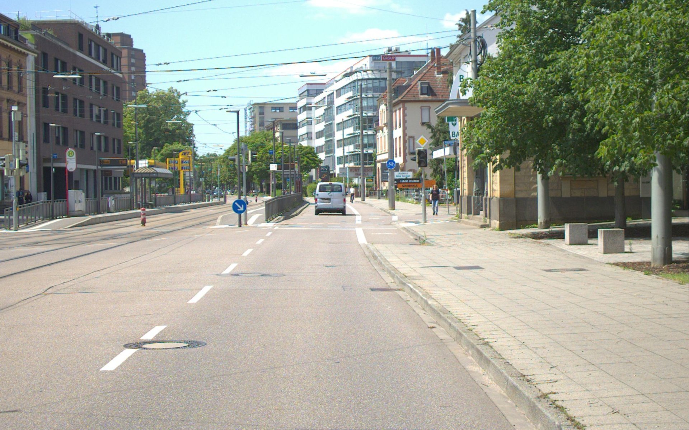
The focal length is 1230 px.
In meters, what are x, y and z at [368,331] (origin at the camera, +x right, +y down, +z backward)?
(0.29, 1.32, -13.49)

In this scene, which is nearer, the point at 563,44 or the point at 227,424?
the point at 227,424

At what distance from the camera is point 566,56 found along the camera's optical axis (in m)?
31.0

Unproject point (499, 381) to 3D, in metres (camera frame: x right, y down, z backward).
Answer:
(1.28, 1.39, -10.06)

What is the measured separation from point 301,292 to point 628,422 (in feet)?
37.9

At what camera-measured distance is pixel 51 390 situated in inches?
366

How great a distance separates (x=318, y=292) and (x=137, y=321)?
4741 mm

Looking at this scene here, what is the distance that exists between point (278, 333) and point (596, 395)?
5.34 m

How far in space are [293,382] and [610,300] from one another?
21.9 feet

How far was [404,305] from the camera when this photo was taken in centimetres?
1679

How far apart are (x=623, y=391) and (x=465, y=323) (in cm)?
497

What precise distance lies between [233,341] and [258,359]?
54.4 inches

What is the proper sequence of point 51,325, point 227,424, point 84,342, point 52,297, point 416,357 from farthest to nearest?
point 52,297, point 51,325, point 84,342, point 416,357, point 227,424

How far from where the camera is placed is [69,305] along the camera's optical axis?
16976 millimetres

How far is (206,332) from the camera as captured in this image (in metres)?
13.1

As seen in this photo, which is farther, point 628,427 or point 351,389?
point 351,389

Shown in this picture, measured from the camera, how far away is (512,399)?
9.18 metres

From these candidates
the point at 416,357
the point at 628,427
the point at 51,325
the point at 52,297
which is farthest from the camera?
the point at 52,297

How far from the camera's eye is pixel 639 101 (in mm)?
20446

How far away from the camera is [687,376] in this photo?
902 cm

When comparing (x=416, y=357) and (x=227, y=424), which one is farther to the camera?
(x=416, y=357)

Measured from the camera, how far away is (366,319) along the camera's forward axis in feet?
48.8

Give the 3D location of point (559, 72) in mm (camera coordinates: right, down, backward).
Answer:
(5604, -3555, -31714)
